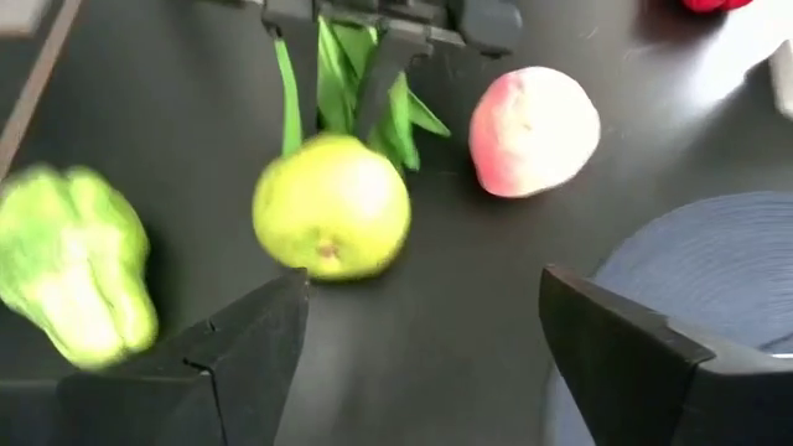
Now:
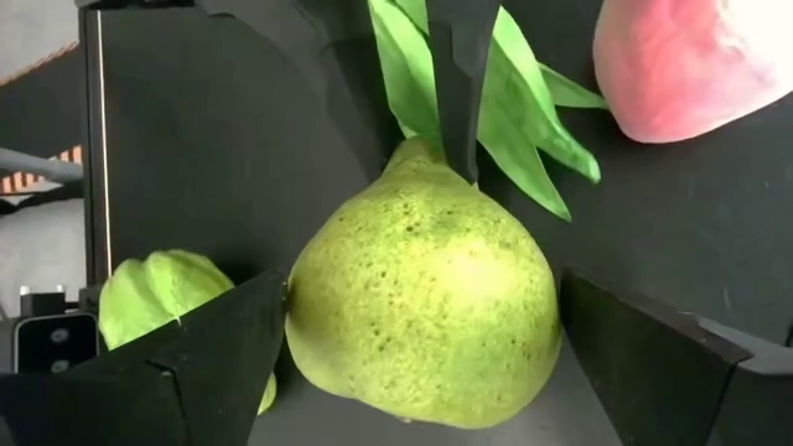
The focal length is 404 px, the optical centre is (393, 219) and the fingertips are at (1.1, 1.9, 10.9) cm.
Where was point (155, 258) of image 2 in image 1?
[79, 168]
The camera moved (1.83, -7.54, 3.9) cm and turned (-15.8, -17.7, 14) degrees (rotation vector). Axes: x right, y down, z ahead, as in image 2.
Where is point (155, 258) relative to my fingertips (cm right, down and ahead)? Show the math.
Same point in image 1: (79, 168)
Lens distortion: small
With the camera's turn undone = (79, 168) rotated by (15.8, 17.7, -14) degrees = (220, 124)
Parallax in y = 124 - 258 = -134 px
Pixels from centre = 124 - 219 = -95 px
Depth = (focal length · move down - pixels from centre · move ahead) / parallax = (404 · (-7.54) - (-95) · 3.9) / (-134) = (-3046.16 - (-370.5)) / (-134) = -2675.66 / (-134) = 20.0 cm
Right of the camera = (x - centre x) · depth / focal length = (155 - 393) · 20.0 / 404 = -11.8 cm
Down from the camera = (y - centre y) · depth / focal length = (258 - 219) · 20.0 / 404 = 1.9 cm
Offset = (right, down, depth) - fingertips = (-11.8, 1.9, 20.0) - (1.1, 1.9, 10.9) = (-12.9, 0.0, 9.1) cm
Between the fingers? no
